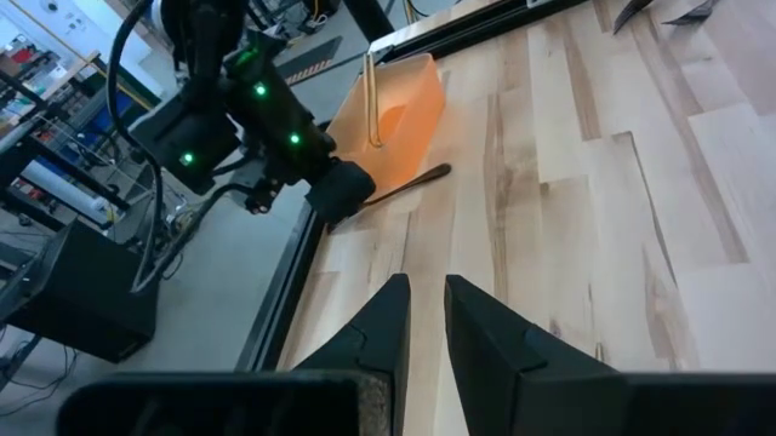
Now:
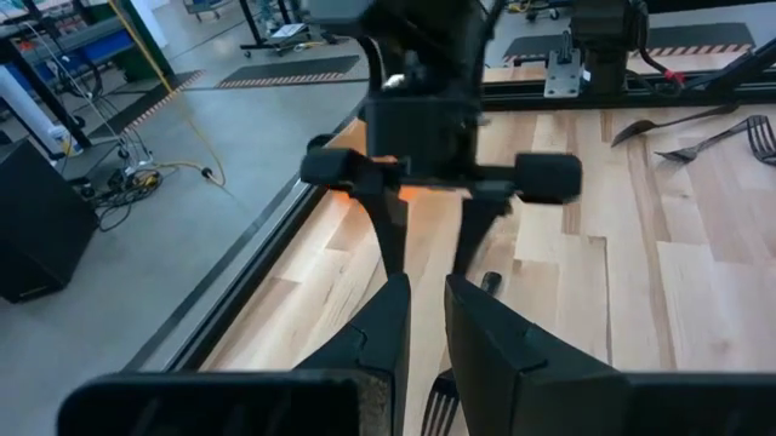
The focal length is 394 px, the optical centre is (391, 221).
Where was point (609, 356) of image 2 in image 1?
[664, 251]
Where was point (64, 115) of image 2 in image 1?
[99, 187]
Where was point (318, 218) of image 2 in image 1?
hidden
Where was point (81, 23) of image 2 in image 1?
[84, 98]
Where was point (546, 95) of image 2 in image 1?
[530, 5]
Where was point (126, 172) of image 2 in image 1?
[168, 220]
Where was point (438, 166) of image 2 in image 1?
moved
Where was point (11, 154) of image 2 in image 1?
[67, 237]
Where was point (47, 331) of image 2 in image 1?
hidden
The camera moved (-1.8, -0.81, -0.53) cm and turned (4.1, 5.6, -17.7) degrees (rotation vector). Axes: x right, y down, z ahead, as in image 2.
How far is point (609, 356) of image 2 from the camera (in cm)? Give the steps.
In image 1: (664, 251)
Lens distortion: small
Corrected for the turn = (664, 251) rotated by (-4.1, -5.6, 17.7) degrees = (590, 349)
Parallax in x = 590 - 609 = -19 px
Pixels from centre = 590 - 391 = 199 px
Depth = (focal length * move right - pixels from centre * move ahead) / parallax = (394 * (-1.8) - 199 * (-0.53)) / (-19) = (-709.2 - (-105.47)) / (-19) = -603.73 / (-19) = 31.8 cm
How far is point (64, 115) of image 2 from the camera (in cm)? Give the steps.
In image 1: (99, 187)
Lens distortion: small
Corrected for the turn = (99, 187) rotated by (-4.1, -5.6, 17.7) degrees = (62, 114)
Parallax in x = 62 - 64 = -2 px, too small to triangulate
Depth by eye ≈ 282.6 cm
